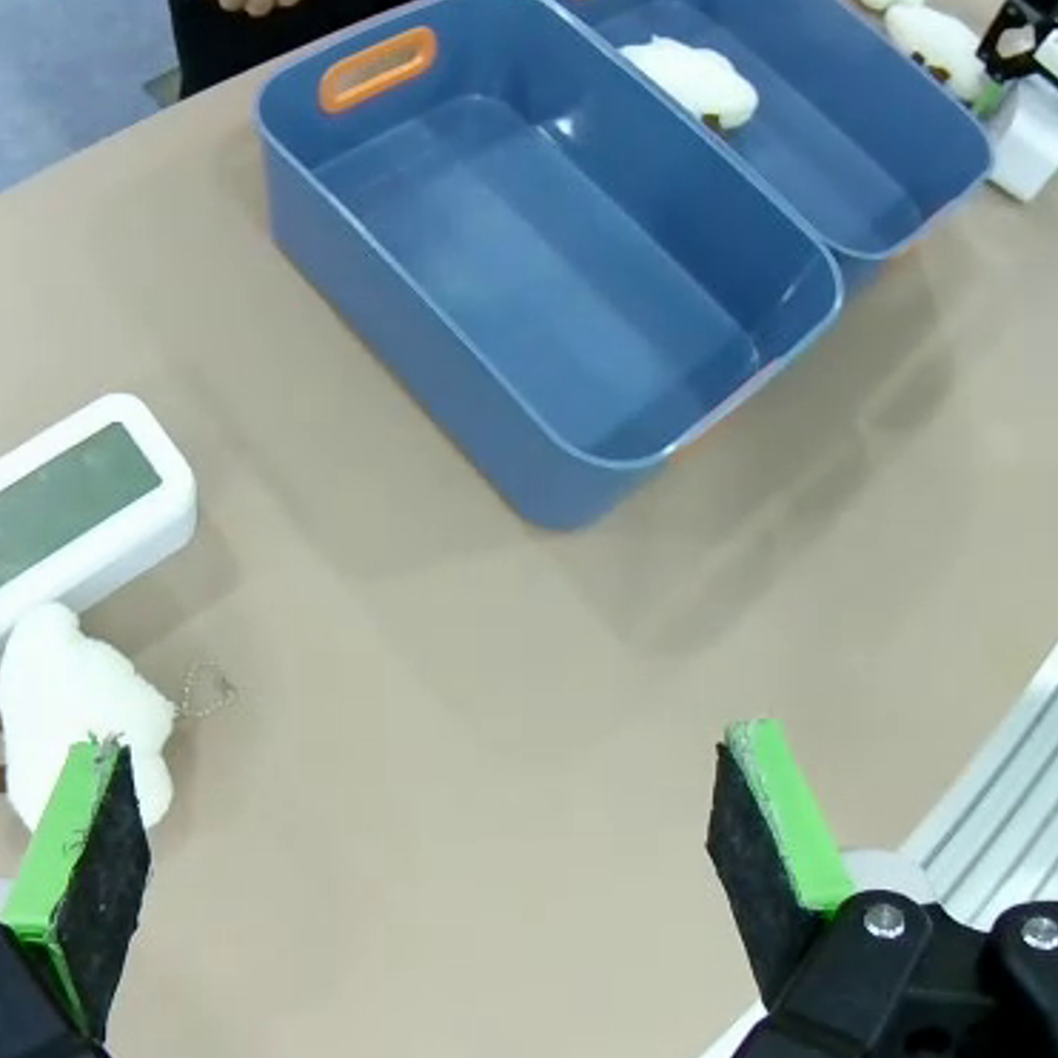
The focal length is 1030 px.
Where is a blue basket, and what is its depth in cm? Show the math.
Pixel: (540, 246)
Edges: (358, 31), (710, 424)
Apparent size = √((710 − 358)² + (424 − 31)²) = 528 px
Actual size ≈ 29.1 cm
Distance = focal length × actual size / apparent size = 1030 × 29.1 / 528 = 56.8 cm
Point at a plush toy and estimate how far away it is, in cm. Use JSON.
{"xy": [67, 688], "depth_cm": 40.5}
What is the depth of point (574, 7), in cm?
63.8
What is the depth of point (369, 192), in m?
0.583
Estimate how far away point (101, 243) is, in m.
0.555
